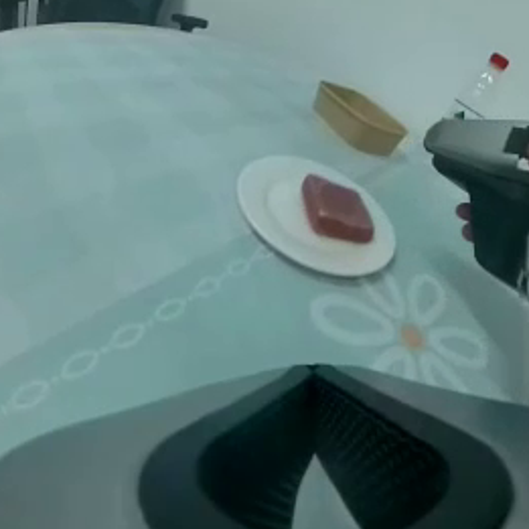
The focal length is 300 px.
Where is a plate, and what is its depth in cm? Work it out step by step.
Pixel: (270, 201)
Edges: (240, 179), (392, 255)
Size in pixels = sqrt((392 - 240)^2 + (255 - 179)^2) = 170 px
Real size: about 15.1 cm
Distance = focal length * real size / size in pixels = 300 * 15.1 / 170 = 26.6 cm
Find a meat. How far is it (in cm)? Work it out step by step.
Pixel: (333, 209)
Edges: (303, 198), (374, 227)
Size in pixels = sqrt((374 - 303)^2 + (227 - 198)^2) = 77 px
Real size: about 6.6 cm
Distance = focal length * real size / size in pixels = 300 * 6.6 / 77 = 25.7 cm
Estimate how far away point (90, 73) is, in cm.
31.7
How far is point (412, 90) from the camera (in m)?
0.719
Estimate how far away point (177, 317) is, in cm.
15.9
